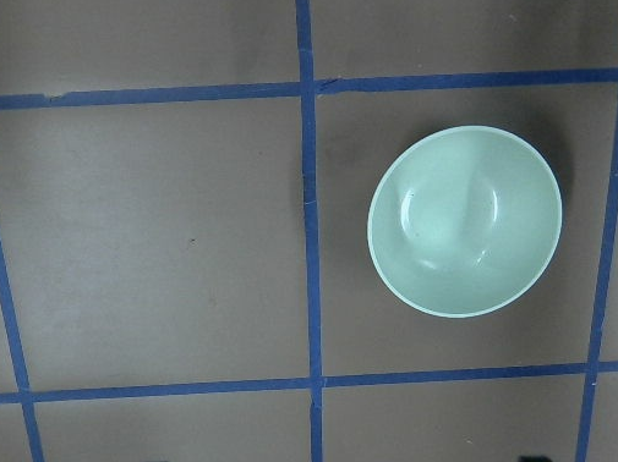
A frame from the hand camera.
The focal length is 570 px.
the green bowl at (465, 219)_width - 5.2 in
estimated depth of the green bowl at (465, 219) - 17.2 in
